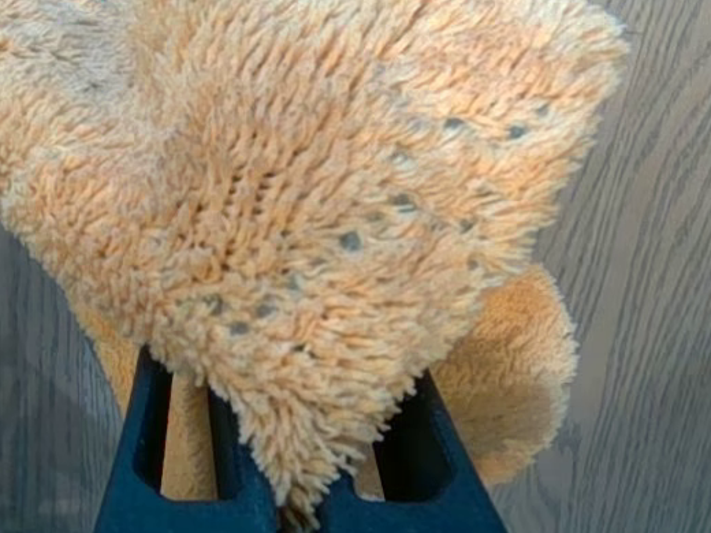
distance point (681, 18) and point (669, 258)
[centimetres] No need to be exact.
Approx. 12 cm
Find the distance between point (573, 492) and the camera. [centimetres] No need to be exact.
Approx. 55 cm
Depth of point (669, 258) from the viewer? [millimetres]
Approx. 493 mm
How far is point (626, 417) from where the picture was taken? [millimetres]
Approx. 534 mm
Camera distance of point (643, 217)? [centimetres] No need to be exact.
Approx. 48 cm
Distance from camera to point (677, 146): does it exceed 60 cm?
Nope
